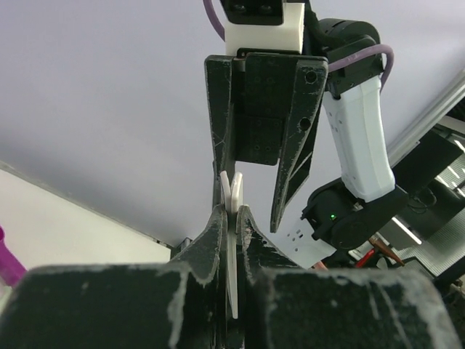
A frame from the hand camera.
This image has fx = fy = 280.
(1) How big is the gap between the gripper tips and the white clip at (231, 193)? Give it in mm. Number only.
Solution: 15
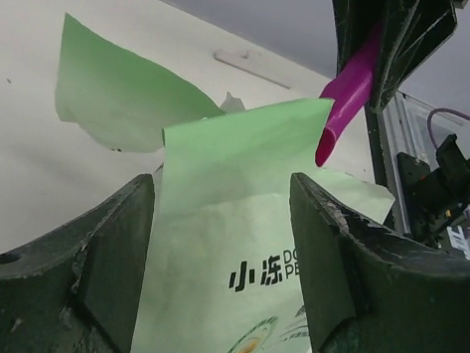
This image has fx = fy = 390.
(2) How big is the gap between the gripper tips and the magenta scoop? Give it in mm. Number only.
Solution: 143
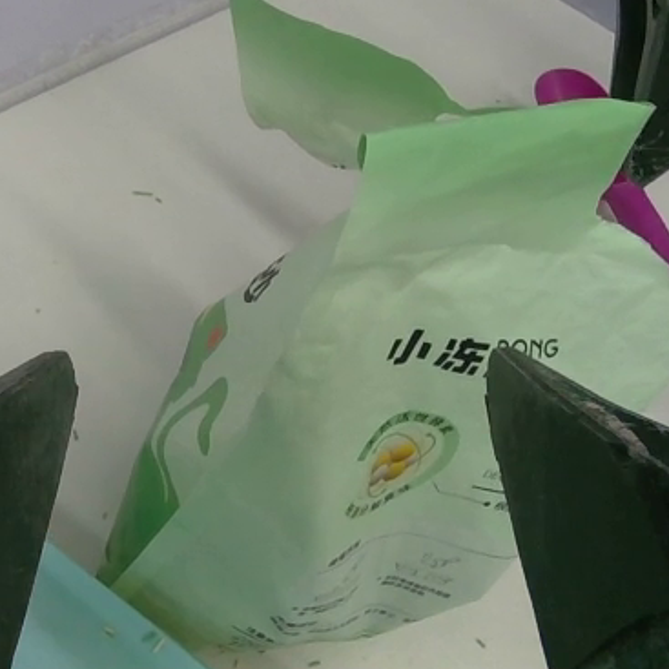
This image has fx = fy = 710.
(3) How big is the gap between the gripper tips and the pale green bag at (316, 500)? Give it in mm. Number only.
Solution: 90
